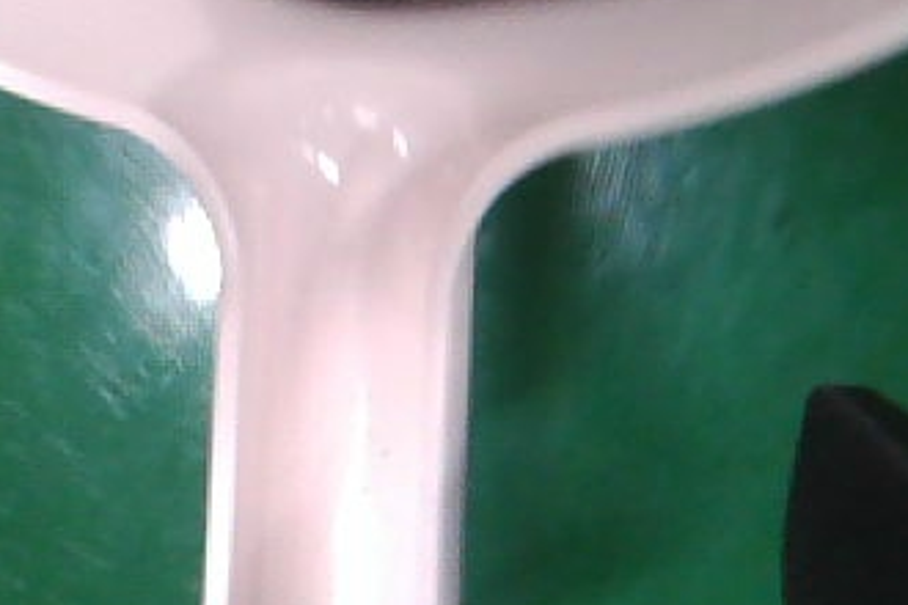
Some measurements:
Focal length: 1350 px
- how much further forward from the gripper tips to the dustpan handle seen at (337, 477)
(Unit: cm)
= 3.2
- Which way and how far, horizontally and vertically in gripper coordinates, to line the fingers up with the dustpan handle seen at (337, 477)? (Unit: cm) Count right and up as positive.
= (-0.5, -2.3)
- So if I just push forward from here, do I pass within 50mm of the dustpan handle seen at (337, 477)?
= Yep.
